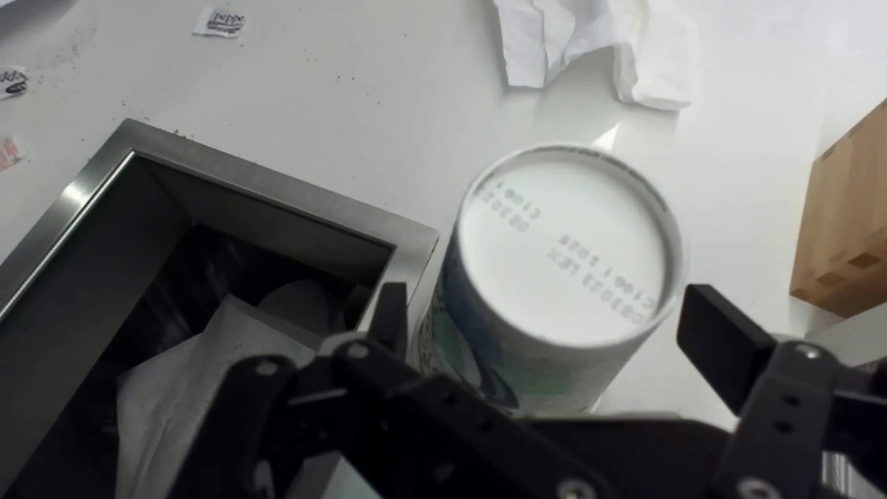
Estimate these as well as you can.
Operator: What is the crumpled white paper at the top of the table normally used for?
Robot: Wiping hands or spills
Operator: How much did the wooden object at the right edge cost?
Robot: Can't tell from the photo
Operator: How far away does the cup @ (567, 242) sit from the point where this was shot (inches)?
Robot: About 5 inches.
Operator: I'm about to grab the cup @ (567, 242). How wide is it (inches)?
Robot: About 2 inches.
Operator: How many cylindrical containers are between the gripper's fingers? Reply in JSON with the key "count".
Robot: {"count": 1}
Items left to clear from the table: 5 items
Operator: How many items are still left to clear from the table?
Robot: 5 items
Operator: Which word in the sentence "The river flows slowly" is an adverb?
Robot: The adverb is "slowly".
